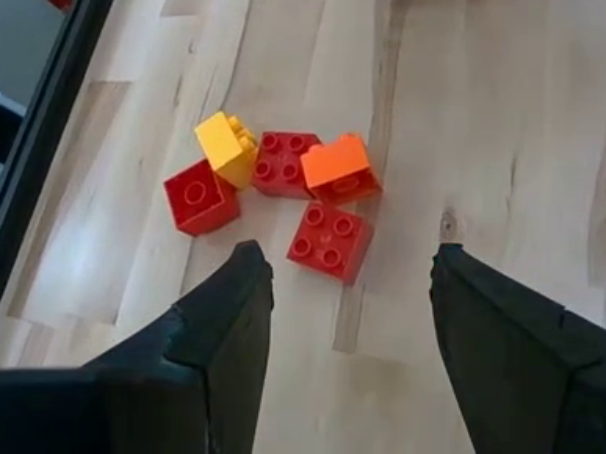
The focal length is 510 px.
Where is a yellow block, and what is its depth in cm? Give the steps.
Location: (227, 141)
Edges: (209, 117), (250, 179)
Size in pixels = sqrt((250 - 209)^2 + (179 - 117)^2) = 74 px
Physical size: about 4.1 cm
Distance from the camera = focal length * physical size / size in pixels = 510 * 4.1 / 74 = 28.3 cm
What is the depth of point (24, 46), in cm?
183.5
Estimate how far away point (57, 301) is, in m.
0.314
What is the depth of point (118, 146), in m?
0.343
